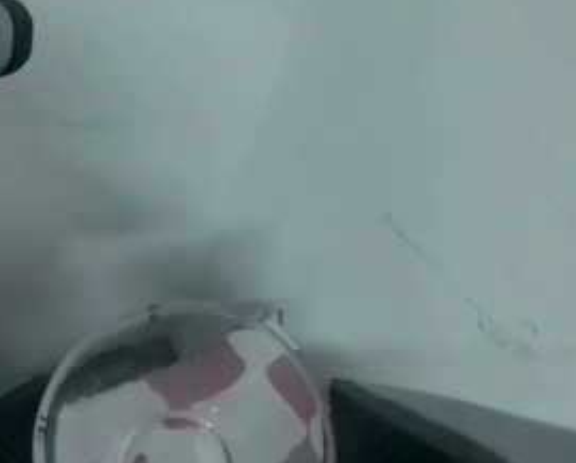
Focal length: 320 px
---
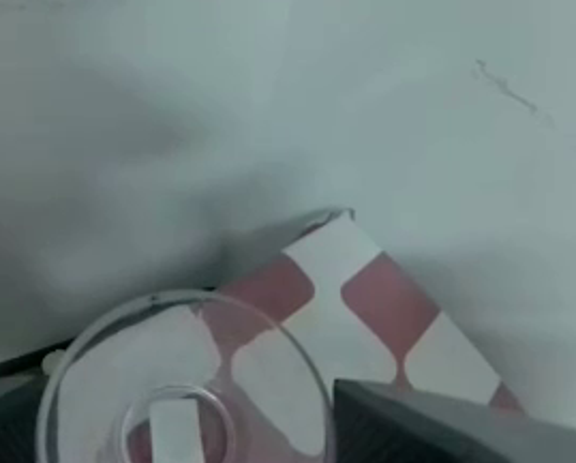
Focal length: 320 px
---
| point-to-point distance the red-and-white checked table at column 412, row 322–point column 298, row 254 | 92 mm |
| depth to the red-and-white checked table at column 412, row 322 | 226 mm |
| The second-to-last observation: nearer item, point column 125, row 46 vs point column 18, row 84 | Point column 18, row 84 |
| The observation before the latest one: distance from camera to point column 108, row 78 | 281 mm |
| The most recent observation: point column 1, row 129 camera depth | 226 mm |
